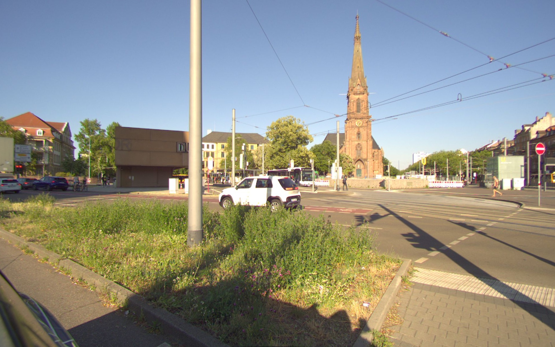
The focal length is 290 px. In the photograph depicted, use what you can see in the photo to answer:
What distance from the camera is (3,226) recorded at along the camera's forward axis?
7781 millimetres

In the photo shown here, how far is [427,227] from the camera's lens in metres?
8.76

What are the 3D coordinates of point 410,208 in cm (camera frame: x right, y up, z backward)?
(687, -176, -1442)

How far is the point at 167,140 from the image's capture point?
38.5m

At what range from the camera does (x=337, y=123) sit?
98.2 feet

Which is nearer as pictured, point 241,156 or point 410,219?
point 410,219

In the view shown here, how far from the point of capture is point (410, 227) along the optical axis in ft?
29.1

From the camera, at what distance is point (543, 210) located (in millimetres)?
13364

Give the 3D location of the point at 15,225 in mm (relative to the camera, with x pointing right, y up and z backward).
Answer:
(-6806, -1375, -7628)

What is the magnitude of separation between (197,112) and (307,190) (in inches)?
287

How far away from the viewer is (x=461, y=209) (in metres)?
14.2

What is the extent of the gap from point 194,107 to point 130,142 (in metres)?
35.0

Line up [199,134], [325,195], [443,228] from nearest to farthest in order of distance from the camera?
[199,134], [443,228], [325,195]

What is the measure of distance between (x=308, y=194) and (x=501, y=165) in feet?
121

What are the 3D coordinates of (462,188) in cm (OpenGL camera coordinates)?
(3132, -250, -4771)

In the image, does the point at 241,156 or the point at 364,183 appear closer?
the point at 241,156

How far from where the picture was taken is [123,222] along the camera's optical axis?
27.9ft

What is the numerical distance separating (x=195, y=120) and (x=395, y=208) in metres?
12.4

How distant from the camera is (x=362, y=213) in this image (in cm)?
1232

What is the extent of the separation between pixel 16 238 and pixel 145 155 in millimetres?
33077

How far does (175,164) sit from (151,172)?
180 inches

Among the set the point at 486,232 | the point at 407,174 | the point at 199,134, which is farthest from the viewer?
the point at 407,174

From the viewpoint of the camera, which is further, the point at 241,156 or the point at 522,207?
the point at 241,156
